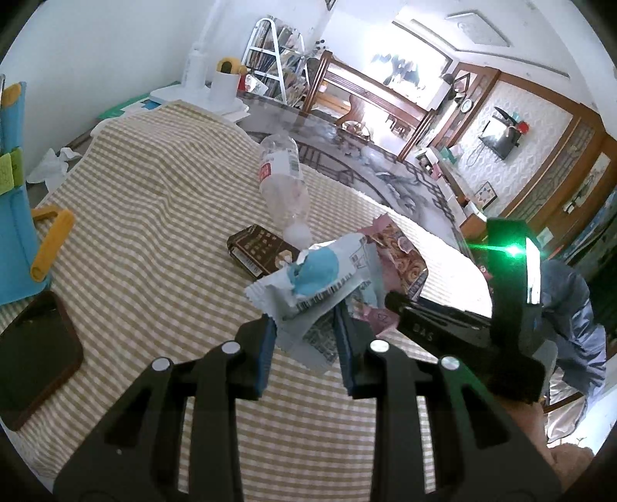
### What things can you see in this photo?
I can see a plastic bottle, crumpled wrappers, a dark phone, a blue container with orange-handled scissors, a checked cloth, a bookshelf and black gripper parts.

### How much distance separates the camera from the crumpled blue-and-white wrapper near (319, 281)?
~0.108 meters

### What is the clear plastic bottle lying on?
The bottle is lying on the checked cloth that covers the table.

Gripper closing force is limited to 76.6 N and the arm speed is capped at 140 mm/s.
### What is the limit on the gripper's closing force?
76.6 N

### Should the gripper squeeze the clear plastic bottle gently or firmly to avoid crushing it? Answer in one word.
Gently

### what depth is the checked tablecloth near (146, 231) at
~0.209 meters

